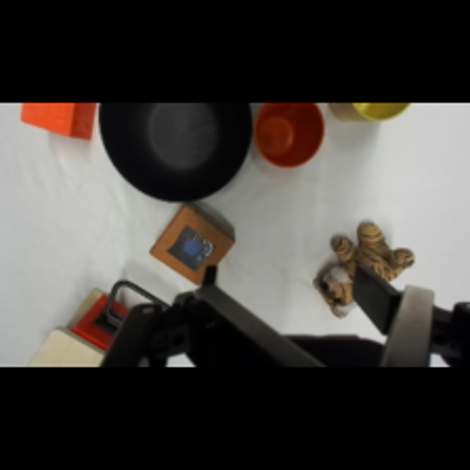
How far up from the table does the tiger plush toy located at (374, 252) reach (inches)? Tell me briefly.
I'd say 2.9 in.
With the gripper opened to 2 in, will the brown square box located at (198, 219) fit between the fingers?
No.
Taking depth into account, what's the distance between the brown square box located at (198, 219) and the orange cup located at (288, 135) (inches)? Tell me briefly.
Somewhere around 6.9 in.
